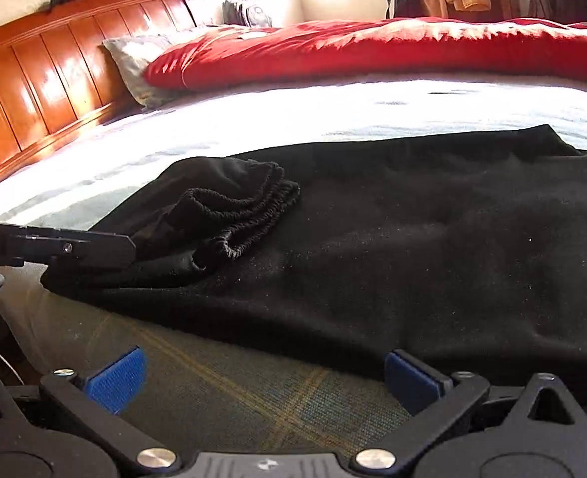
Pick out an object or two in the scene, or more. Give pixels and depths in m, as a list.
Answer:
- headboard (31, 72): 0.978 m

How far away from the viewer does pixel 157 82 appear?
1.185m

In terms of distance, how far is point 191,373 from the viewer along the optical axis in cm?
18.7

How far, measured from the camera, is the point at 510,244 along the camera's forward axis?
19.8cm

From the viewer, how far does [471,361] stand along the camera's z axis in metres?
0.141

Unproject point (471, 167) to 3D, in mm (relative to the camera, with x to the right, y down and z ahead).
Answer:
(152, -63, 289)

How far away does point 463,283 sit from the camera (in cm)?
18.4

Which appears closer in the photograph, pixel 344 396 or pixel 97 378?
pixel 97 378

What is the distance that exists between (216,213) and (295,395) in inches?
5.46

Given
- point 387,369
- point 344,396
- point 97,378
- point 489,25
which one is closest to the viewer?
point 97,378

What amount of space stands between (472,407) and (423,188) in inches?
8.87

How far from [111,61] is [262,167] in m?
1.329

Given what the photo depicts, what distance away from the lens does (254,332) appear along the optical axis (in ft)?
0.623

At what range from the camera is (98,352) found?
22.2 cm

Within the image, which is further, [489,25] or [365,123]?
[489,25]

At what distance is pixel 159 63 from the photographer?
1.187 m

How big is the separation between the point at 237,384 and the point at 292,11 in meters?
2.731

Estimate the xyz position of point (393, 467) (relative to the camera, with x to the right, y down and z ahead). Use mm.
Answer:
(18, 40, 55)
